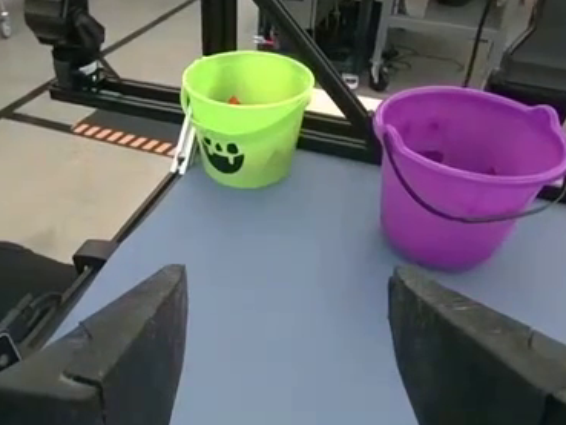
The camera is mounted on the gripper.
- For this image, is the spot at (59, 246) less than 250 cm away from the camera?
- yes
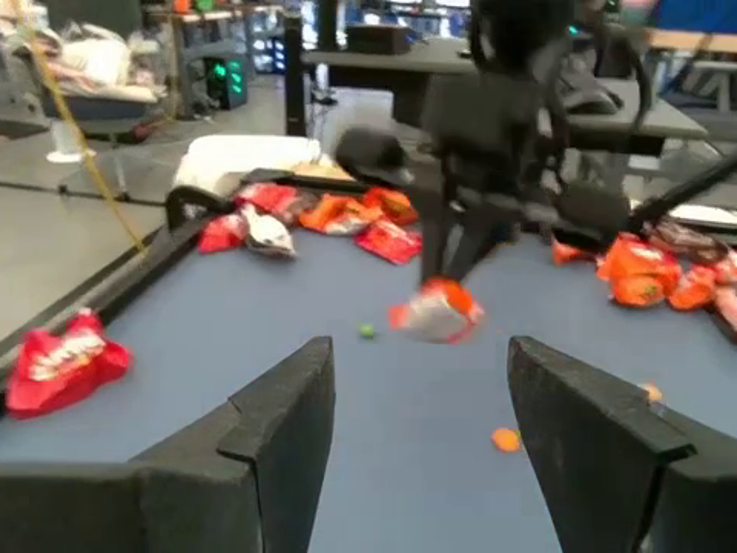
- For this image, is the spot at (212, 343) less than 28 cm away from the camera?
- no
